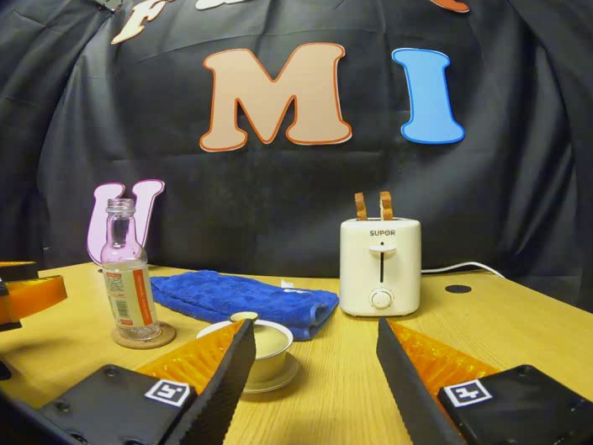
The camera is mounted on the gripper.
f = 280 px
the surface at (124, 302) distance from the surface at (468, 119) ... 79.9 cm
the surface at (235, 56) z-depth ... 61.9 cm
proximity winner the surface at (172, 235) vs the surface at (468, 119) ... the surface at (468, 119)
